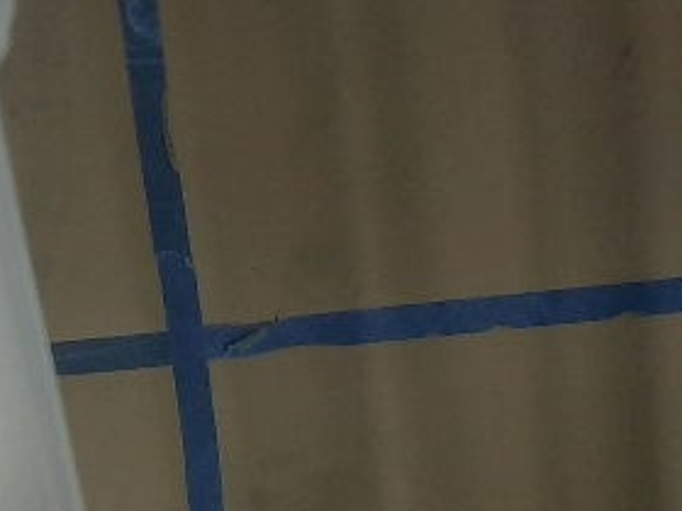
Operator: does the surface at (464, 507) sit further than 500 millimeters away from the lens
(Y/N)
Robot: N.
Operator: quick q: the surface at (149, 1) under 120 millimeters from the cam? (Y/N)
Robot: N.
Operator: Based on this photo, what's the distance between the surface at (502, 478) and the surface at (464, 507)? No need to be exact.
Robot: 14 millimeters.
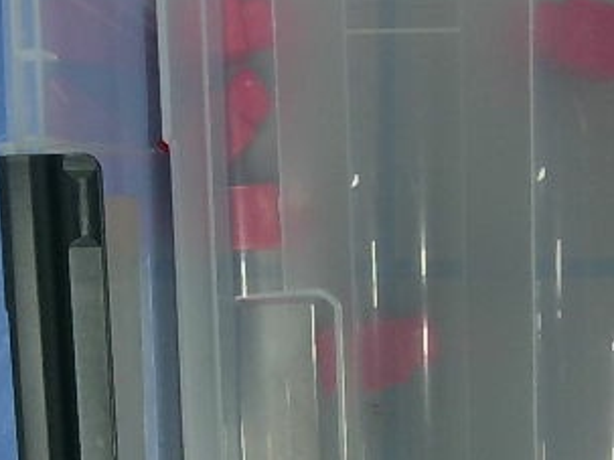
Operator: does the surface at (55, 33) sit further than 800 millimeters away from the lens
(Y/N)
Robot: N.
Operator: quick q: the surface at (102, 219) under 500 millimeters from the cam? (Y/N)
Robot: Y.
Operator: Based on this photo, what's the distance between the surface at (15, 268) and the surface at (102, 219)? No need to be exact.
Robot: 32 millimeters.
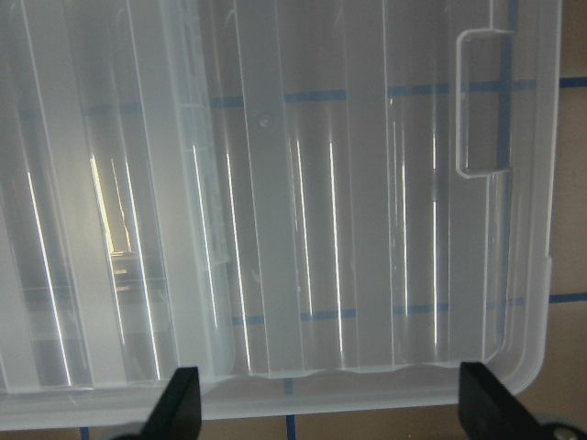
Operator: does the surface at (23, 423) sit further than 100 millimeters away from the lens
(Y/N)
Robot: Y.
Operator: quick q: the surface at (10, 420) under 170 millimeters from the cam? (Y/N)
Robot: N.
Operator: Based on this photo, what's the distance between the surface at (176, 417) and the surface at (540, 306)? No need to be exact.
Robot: 259 millimeters.
